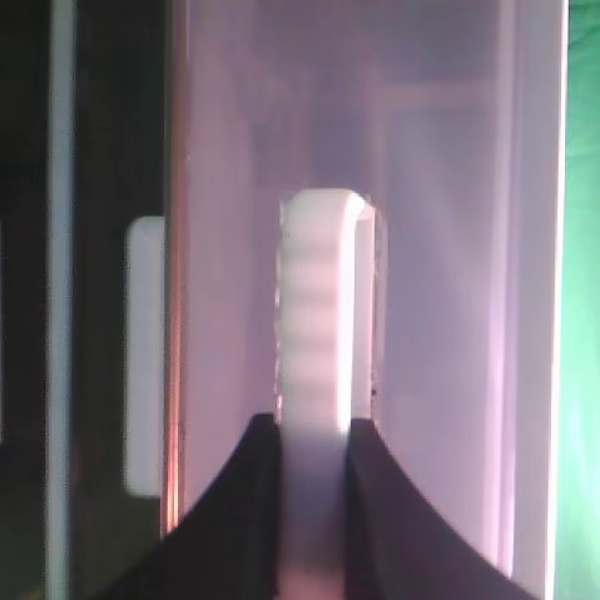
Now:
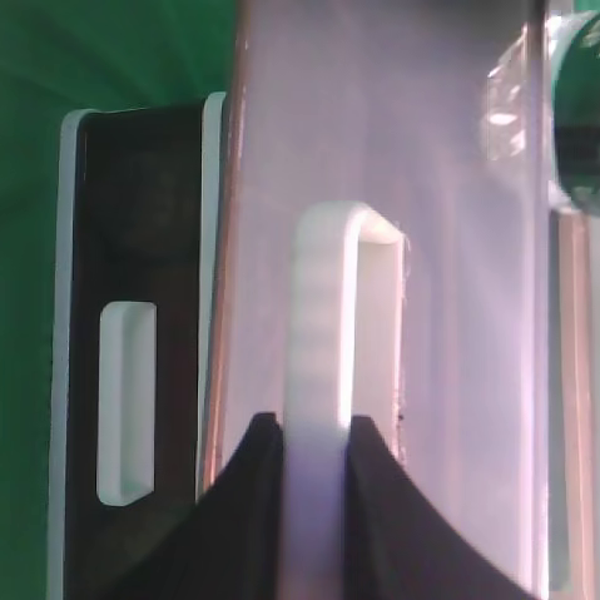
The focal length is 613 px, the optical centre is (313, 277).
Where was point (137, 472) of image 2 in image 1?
out of view
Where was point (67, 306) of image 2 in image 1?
out of view
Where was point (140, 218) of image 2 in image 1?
out of view
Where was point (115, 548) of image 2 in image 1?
out of view
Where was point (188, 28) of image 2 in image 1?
out of view
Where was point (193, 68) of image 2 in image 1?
out of view
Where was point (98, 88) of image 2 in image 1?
out of view
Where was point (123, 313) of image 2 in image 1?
out of view
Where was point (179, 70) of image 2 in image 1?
out of view
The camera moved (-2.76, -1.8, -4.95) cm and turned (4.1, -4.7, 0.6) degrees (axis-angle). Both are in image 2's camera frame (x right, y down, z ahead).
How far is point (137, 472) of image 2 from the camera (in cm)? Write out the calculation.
Same point in image 1: out of view, so can't triangulate
Estimated depth ~ 29.6 cm
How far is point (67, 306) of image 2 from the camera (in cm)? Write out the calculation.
Same point in image 1: out of view, so can't triangulate
Estimated depth ~ 33.4 cm
